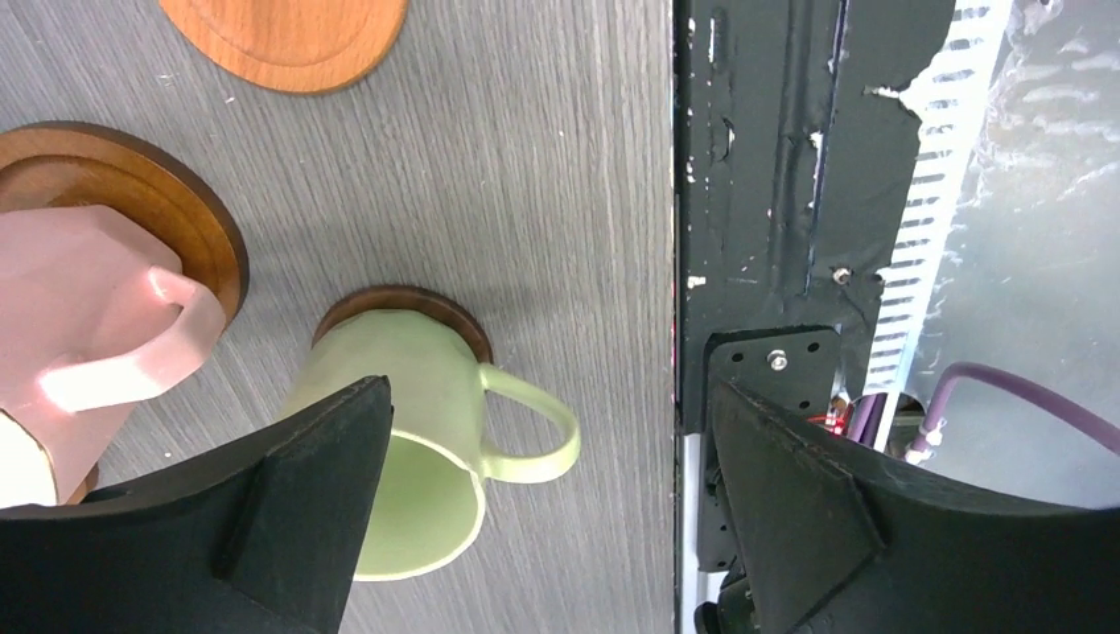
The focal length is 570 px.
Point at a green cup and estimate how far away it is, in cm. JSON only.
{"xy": [394, 344], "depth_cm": 23.8}
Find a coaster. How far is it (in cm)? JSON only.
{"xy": [71, 164], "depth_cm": 22.2}
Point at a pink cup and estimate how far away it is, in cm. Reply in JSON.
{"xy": [110, 324], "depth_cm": 18.8}
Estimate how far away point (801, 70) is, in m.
0.230
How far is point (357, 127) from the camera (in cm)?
23.1
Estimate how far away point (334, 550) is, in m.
0.112
